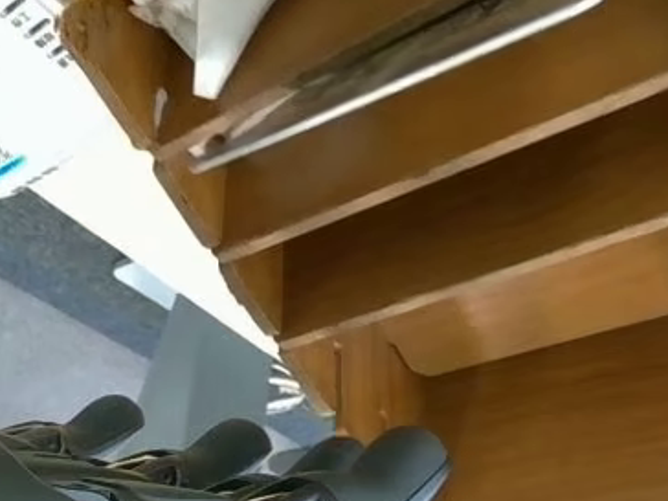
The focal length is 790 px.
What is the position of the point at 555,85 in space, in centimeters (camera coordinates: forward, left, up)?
(14.1, -3.6, 2.8)

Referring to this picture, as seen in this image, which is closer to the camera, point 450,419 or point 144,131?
point 144,131

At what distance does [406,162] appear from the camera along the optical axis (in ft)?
0.491

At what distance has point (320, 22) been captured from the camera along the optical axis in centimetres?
14.4

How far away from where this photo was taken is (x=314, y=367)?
0.607 ft

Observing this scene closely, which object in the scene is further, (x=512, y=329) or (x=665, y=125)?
(x=512, y=329)

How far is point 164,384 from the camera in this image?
1.320m

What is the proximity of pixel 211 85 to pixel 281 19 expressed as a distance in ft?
0.059

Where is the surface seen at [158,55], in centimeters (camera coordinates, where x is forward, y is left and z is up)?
(16.4, 3.7, 4.1)

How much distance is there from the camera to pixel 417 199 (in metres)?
0.177

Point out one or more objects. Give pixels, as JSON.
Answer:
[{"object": "thin flat card", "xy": [424, 24]}]

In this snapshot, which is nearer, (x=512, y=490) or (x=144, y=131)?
(x=144, y=131)

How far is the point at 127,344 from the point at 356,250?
1.733 m

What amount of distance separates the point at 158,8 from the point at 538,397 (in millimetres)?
138

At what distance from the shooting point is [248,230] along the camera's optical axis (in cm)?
16.3

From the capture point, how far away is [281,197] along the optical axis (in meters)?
0.163

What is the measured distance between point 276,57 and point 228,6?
0.044 feet

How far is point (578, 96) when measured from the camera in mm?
137
